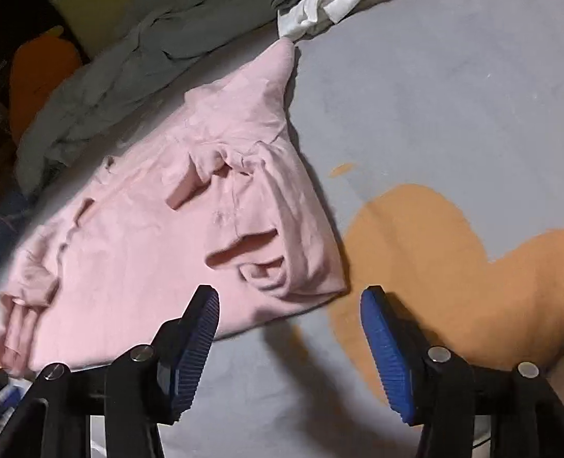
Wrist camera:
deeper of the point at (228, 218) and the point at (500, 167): The point at (228, 218)
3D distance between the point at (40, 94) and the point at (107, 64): 452 millimeters
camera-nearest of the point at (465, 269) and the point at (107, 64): The point at (465, 269)
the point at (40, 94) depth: 840 millimeters
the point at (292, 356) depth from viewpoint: 132 millimeters
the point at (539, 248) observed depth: 90 millimeters
